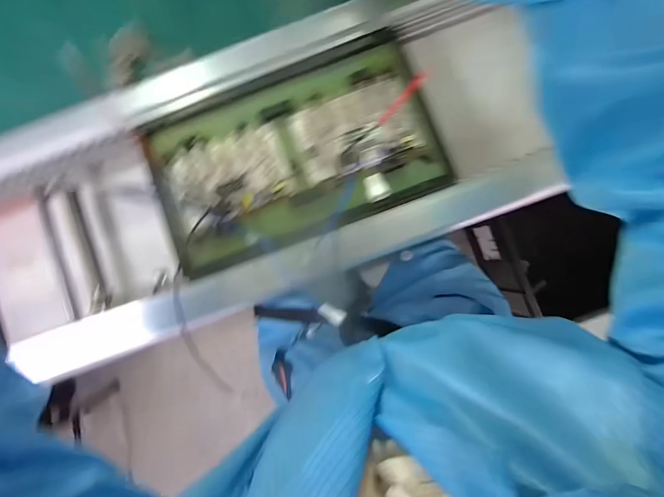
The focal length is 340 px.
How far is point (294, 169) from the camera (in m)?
0.39
